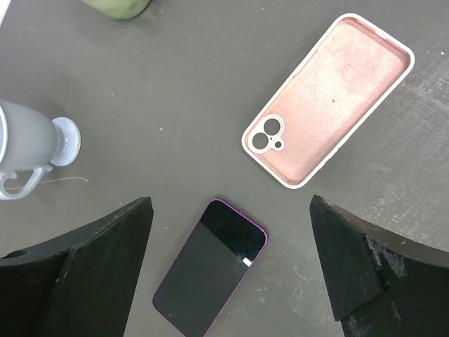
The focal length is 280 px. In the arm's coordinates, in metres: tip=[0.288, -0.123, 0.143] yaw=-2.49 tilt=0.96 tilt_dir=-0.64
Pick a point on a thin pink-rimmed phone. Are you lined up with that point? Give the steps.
Thin pink-rimmed phone: at (226, 241)
Spot straight below the gripper: (278, 193)
Offset right in the picture ≈ -0.051 m
Offset up in the picture ≈ -0.049 m
Picture right, in the arm's axes = (cos(yaw), sin(yaw)) = (cos(-2.49), sin(-2.49)) = (-0.795, -0.606)
Picture up, in the arm's axes = (-sin(yaw), cos(yaw)) = (0.606, -0.795)
Move = offset right × picture right + offset up × picture up = -0.051 × (-0.795, -0.606) + (-0.049) × (0.606, -0.795) = (0.011, 0.070) m
Target = tip + move = (0.288, -0.123) + (0.011, 0.070) = (0.299, -0.053) m
Length of the move = √(0.011² + 0.070²) = 0.071 m
Lined up (within 0.02 m)? 0.071 ≥ 0.02, so no
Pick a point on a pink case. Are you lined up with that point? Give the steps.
Pink case: at (356, 64)
Spot straight below the gripper: (278, 193)
Offset right in the picture ≈ 0.071 m
Offset up in the picture ≈ 0.114 m
Picture right, in the arm's axes = (cos(yaw), sin(yaw)) = (cos(-2.49), sin(-2.49)) = (-0.795, -0.606)
Picture up, in the arm's axes = (-sin(yaw), cos(yaw)) = (0.606, -0.795)
Move = offset right × picture right + offset up × picture up = 0.071 × (-0.795, -0.606) + 0.114 × (0.606, -0.795) = (0.013, -0.134) m
Target = tip + move = (0.288, -0.123) + (0.013, -0.134) = (0.301, -0.257) m
Length of the move = √(0.013² + (-0.134)²) = 0.135 m
Lined up (within 0.02 m)? 0.135 ≥ 0.02, so no
